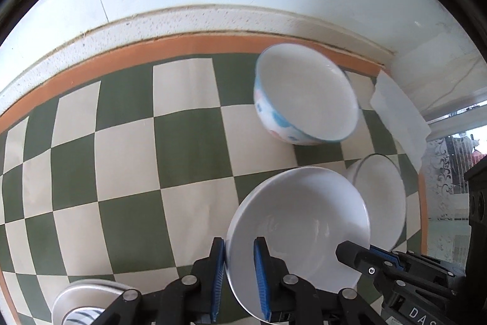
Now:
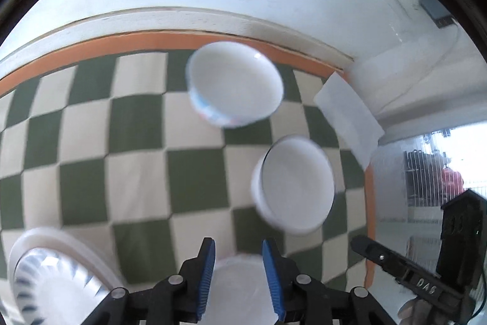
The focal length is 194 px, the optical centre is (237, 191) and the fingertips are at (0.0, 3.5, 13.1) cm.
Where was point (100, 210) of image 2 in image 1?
[160, 252]
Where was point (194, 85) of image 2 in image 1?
[263, 96]
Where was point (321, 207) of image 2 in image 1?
[397, 222]
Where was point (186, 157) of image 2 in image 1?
[258, 184]
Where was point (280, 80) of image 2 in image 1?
[351, 88]
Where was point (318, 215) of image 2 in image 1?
[394, 232]
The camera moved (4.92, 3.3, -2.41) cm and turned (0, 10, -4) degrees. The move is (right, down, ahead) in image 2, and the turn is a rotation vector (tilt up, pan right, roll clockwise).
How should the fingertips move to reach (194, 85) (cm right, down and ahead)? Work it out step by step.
Match in image 1: (263, 96)
Lens distortion: too large to triangulate
Depth by eye ≈ 17.1 cm
Right of the camera ≈ -4.3 cm
Down from the camera ≈ -10.7 cm
From the fingertips = (right, down, depth) - fingertips = (-4.3, -10.7, 17.1) - (0.0, 3.5, 13.1) = (-4.3, -14.2, 4.0) cm
Is that point where the fingertips would close? no
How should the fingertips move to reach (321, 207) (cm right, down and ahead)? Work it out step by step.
Match in image 1: (397, 222)
Lens distortion: too large to triangulate
Depth by eye ≈ 23.2 cm
Right of the camera ≈ 10.9 cm
Down from the camera ≈ 2.0 cm
From the fingertips = (right, down, depth) - fingertips = (10.9, 2.0, 23.2) - (0.0, 3.5, 13.1) = (10.9, -1.5, 10.1) cm
Is that point where the fingertips would close? no
